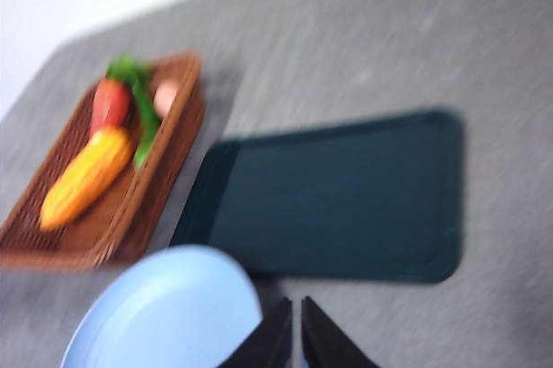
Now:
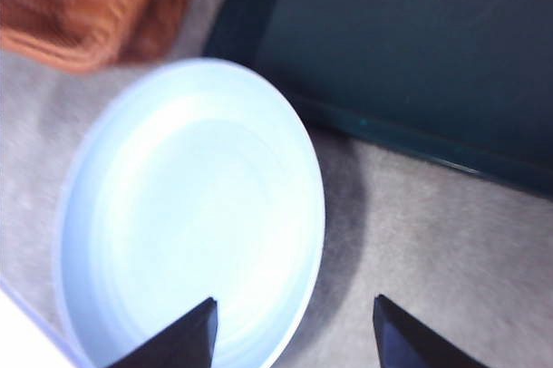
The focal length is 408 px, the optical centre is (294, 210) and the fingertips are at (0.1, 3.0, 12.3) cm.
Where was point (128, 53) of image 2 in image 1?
[117, 255]
